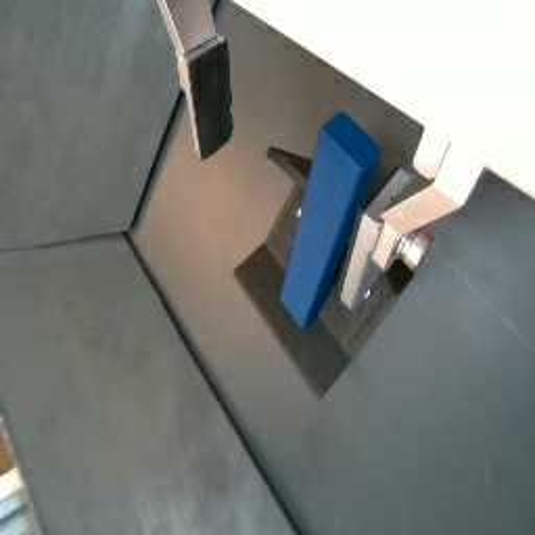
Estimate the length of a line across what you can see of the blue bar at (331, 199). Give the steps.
Real span ~ 14.6 cm
Endpoints: (292, 317), (356, 125)
Span in the image = sqrt((356 - 292)**2 + (317 - 125)**2) = 202 px
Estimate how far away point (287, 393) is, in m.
0.338
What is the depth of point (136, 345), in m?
0.402
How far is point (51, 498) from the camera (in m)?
0.347
